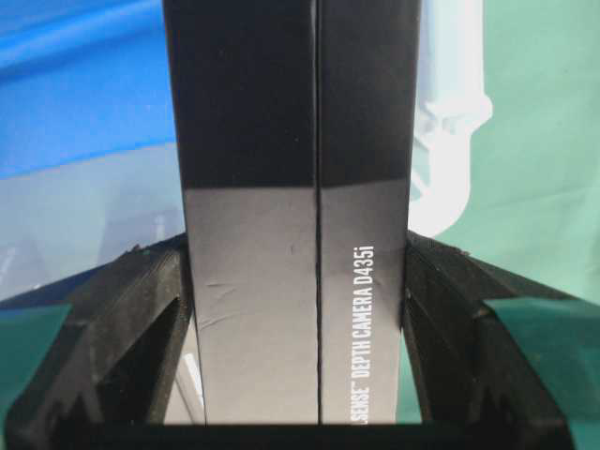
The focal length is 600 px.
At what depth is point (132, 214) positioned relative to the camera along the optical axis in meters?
0.432

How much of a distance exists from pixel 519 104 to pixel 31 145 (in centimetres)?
34.3

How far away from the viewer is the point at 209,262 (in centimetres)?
14.8

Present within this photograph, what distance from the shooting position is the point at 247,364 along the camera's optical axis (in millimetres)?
159

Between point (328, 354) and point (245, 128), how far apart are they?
6.4 centimetres

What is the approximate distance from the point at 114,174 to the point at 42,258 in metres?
0.087

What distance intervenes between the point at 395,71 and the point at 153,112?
0.866 feet

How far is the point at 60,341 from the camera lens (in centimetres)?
9.5

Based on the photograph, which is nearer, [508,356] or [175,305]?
[508,356]

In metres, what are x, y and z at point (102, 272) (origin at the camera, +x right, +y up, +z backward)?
(-0.040, -0.011, -0.127)

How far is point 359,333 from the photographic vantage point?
0.515 feet

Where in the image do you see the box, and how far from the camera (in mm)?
(295, 187), 142 mm

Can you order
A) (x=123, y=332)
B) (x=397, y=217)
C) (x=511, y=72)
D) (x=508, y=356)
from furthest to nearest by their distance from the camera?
(x=511, y=72) → (x=397, y=217) → (x=123, y=332) → (x=508, y=356)

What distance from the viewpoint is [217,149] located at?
0.137 m

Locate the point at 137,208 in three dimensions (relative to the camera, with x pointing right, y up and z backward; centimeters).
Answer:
(-11.1, 0.9, -43.0)

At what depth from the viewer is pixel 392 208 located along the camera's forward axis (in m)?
0.145

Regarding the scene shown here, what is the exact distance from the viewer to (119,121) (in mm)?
371

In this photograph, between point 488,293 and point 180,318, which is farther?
point 180,318
